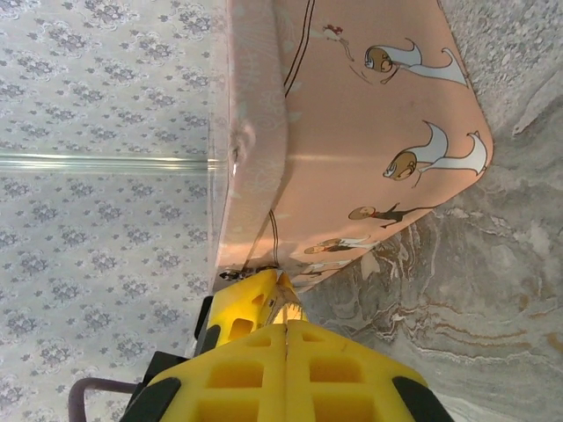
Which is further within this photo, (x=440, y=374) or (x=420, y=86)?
(x=440, y=374)

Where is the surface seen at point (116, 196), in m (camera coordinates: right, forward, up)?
(-0.383, 0.788, 0.034)

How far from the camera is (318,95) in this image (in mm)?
97

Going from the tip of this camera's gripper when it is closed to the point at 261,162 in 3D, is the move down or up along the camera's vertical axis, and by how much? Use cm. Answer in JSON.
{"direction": "up", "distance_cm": 4.8}

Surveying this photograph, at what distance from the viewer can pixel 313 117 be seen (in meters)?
0.094

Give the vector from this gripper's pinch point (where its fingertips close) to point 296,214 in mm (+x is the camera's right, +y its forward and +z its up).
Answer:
(4, 28, 34)

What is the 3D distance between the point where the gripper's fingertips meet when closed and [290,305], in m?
0.064

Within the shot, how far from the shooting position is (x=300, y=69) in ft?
0.322

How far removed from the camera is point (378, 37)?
4.31 inches

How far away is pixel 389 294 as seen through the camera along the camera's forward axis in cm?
17.6

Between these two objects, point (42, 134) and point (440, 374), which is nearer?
point (440, 374)

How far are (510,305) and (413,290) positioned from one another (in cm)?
5.0

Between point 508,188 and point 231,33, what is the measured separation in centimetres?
9.7

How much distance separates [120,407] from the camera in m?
0.611

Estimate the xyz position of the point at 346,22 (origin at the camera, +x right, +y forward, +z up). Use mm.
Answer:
(21, 110, 61)

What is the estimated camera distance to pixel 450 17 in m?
0.131

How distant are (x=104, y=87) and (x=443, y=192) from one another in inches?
26.52

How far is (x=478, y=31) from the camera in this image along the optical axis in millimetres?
118

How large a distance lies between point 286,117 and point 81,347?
0.728m

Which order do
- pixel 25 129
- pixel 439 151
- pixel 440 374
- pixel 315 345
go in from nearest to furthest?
pixel 315 345
pixel 439 151
pixel 440 374
pixel 25 129

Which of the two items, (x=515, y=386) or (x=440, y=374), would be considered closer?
(x=515, y=386)

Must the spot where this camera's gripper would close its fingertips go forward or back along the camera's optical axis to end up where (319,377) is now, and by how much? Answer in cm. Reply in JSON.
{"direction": "back", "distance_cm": 2.0}

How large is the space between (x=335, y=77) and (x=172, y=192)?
2.536ft

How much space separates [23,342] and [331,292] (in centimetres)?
66.2

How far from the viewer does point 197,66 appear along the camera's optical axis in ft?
1.979

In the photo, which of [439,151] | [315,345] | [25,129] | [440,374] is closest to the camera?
[315,345]

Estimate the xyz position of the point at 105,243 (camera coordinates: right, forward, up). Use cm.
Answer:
(-38.3, 73.7, -6.8)
